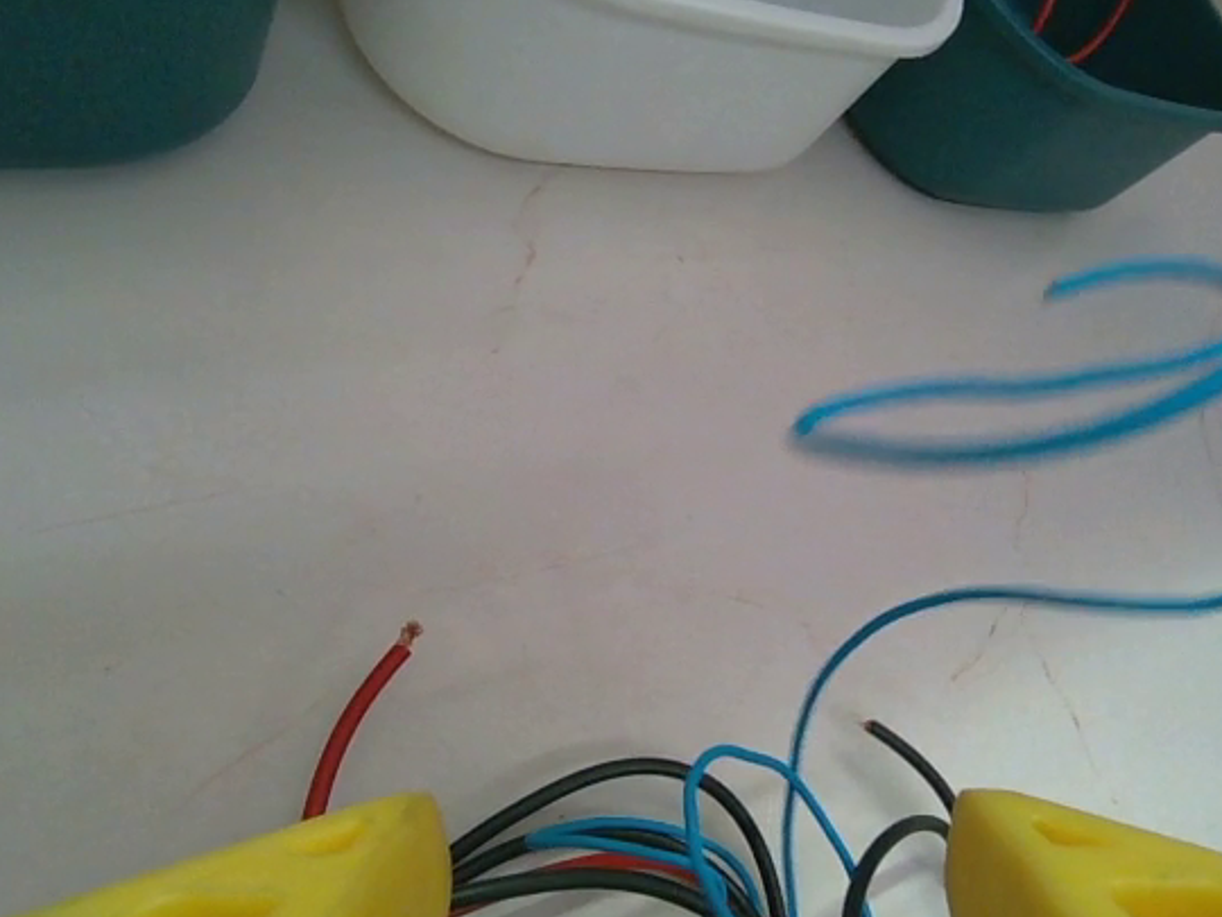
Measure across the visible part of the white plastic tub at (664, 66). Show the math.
Actual size ≈ 12.4 cm
Opposite edges: (376, 67), (885, 67)
Size in the image = 885 − 376 = 509 px
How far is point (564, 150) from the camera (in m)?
0.220
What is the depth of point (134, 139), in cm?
16.4
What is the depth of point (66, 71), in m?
0.147
